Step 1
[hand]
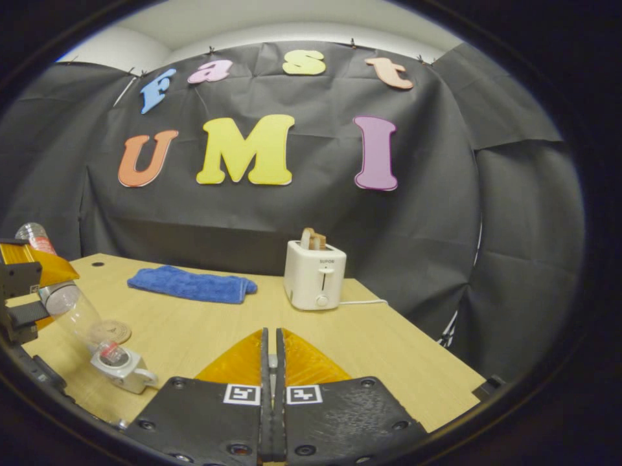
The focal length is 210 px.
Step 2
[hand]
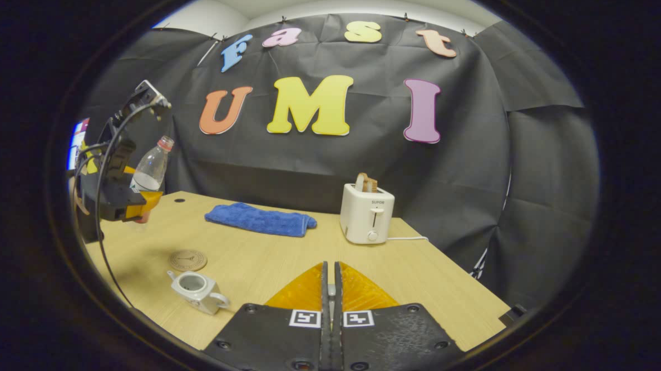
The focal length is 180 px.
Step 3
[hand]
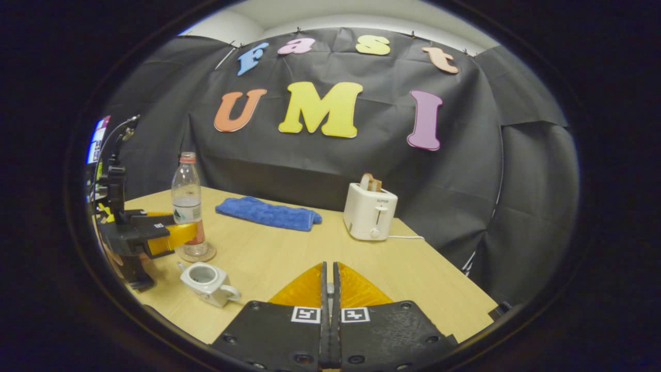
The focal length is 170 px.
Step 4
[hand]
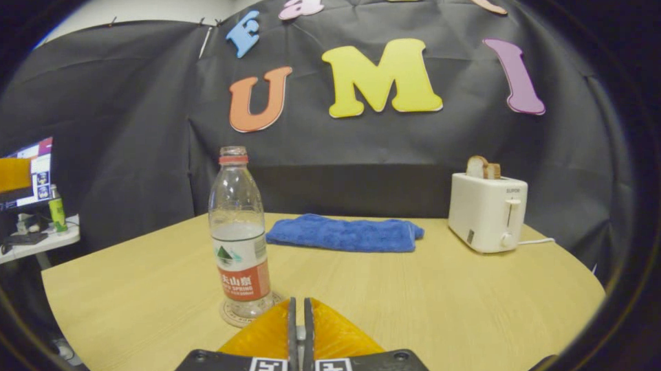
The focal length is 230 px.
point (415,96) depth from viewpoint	23 in
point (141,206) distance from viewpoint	31 in
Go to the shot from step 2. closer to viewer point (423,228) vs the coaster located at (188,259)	The coaster located at (188,259)
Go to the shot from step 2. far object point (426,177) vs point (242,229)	Point (426,177)
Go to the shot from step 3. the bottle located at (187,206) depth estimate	9 in
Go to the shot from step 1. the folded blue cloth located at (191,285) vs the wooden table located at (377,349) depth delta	7 in
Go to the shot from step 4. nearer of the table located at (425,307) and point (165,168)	The table located at (425,307)
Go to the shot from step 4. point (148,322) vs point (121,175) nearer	Point (148,322)
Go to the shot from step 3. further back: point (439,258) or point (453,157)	Point (453,157)
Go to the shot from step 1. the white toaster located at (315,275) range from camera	19 in
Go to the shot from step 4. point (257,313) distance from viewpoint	8 in
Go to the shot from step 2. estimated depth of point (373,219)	18 in
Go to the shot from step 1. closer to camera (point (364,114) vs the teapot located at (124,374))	The teapot located at (124,374)
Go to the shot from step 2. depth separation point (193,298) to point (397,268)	9 in
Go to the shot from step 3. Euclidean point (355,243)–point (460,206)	21 in
